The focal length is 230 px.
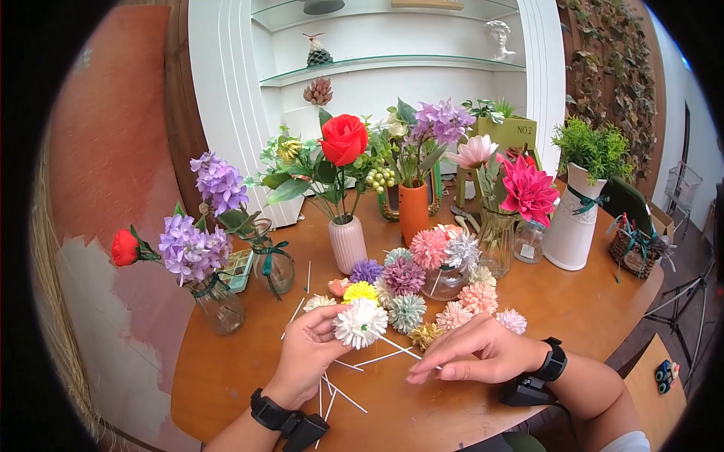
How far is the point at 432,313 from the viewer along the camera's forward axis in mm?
363

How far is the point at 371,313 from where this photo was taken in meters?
0.264

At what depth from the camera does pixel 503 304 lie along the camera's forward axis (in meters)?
0.360

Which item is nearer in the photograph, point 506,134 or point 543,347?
point 543,347

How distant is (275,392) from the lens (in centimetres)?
19.7

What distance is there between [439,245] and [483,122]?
1.044 ft

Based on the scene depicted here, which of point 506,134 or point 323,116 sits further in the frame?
point 506,134

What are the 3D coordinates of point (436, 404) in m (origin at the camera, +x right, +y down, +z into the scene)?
(0.076, 0.222, 0.238)

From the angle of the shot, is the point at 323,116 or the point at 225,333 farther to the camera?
the point at 225,333

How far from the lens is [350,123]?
23.6 cm

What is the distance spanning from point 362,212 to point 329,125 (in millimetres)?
381

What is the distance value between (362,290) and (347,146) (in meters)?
0.228

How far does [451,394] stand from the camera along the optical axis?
24.5 centimetres

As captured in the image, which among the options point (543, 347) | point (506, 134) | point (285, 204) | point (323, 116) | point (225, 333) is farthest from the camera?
point (285, 204)

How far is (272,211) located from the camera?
59.9 centimetres

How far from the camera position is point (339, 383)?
0.278 m

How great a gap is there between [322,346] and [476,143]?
359 mm

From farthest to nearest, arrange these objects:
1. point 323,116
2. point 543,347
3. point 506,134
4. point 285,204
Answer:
1. point 285,204
2. point 506,134
3. point 323,116
4. point 543,347

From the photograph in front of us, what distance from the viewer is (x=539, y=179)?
0.269 meters

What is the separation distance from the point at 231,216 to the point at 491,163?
0.446 meters

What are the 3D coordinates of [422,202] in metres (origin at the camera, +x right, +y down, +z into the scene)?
(0.087, -0.067, 0.455)

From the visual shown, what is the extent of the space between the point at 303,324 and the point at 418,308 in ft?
0.551

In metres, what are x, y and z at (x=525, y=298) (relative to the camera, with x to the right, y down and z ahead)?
(0.269, 0.116, 0.352)
